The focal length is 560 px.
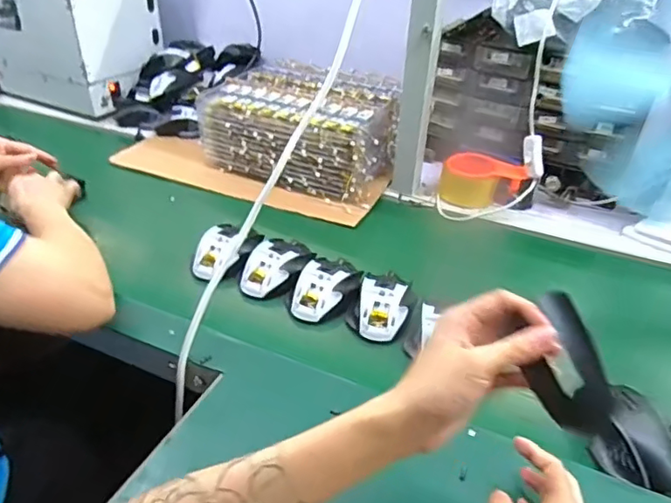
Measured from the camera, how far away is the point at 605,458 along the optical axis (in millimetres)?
502

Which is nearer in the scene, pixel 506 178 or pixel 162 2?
pixel 506 178

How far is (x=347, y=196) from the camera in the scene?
880 millimetres

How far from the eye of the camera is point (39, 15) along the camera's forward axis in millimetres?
1088

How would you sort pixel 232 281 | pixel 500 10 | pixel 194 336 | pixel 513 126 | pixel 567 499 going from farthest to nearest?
pixel 513 126
pixel 500 10
pixel 232 281
pixel 194 336
pixel 567 499

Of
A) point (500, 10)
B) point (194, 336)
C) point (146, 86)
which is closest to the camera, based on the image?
point (194, 336)

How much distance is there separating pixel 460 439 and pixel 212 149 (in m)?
0.665

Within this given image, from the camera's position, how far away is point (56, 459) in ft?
2.159

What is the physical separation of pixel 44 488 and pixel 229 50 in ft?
2.937

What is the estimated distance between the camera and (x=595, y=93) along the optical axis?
2.739ft

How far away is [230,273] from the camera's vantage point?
2.403 feet

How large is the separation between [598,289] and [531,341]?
576 millimetres

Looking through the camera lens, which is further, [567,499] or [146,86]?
[146,86]

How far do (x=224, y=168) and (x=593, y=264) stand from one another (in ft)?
2.041

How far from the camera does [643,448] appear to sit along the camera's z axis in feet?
1.587

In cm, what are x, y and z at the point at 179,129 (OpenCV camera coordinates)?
(-30.8, -23.7, 110.9)

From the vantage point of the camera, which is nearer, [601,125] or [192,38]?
[601,125]

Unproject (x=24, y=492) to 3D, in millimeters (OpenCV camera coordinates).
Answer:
(-367, 286, 633)

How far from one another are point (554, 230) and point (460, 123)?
0.255m

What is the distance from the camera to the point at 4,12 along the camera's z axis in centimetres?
116.4

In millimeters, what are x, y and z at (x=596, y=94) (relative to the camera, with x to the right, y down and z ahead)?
(379, -226, 834)

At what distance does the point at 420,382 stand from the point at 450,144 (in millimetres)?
737

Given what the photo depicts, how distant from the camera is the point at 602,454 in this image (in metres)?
0.505
